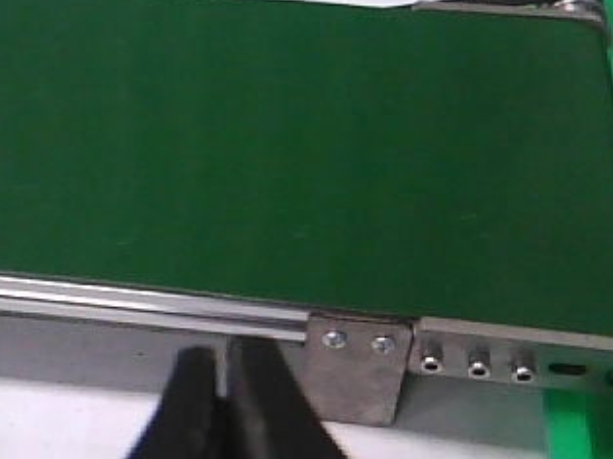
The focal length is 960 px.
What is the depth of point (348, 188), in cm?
33.4
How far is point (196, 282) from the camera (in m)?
0.310
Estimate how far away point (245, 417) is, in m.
0.092
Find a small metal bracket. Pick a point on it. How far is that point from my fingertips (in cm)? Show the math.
Where the fingertips would meet: pixel (245, 418), depth ≈ 11.7 cm
Small metal bracket: pixel (354, 354), depth ≈ 31.3 cm
Forward = object depth - fingertip depth = 31.3 - 11.7 = 19.6 cm
Right of the fingertips ≈ 4.1 cm
Down from the fingertips ≈ 3.3 cm
Straight-line distance = sqrt(forward^2 + right^2 + down^2) = sqrt(19.6^2 + 4.1^2 + 3.3^2) = 20.3 cm
